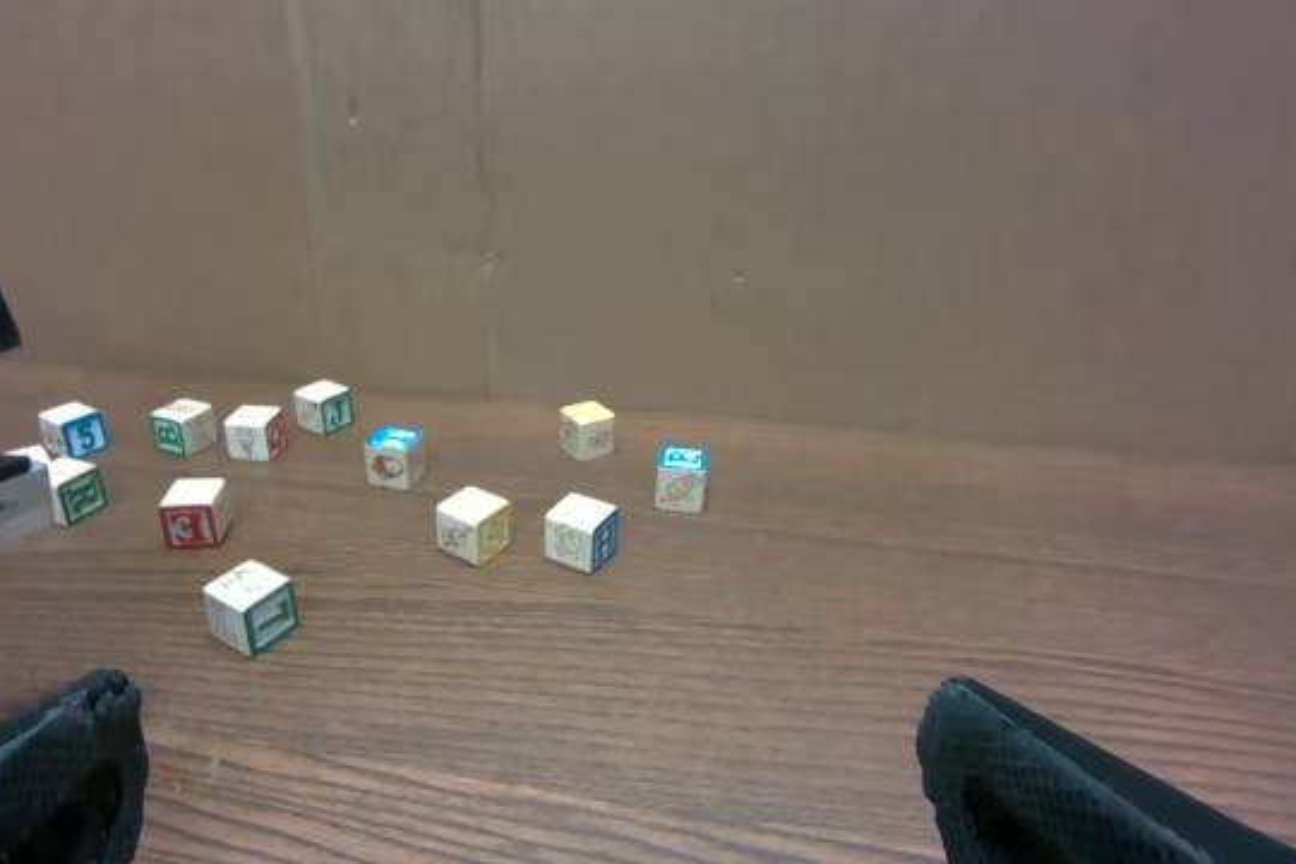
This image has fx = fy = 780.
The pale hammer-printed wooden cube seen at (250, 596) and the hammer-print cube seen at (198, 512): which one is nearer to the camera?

The pale hammer-printed wooden cube.

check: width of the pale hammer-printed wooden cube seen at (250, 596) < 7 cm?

Yes.

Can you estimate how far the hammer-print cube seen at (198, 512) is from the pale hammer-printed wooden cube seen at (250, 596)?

10.5 cm.

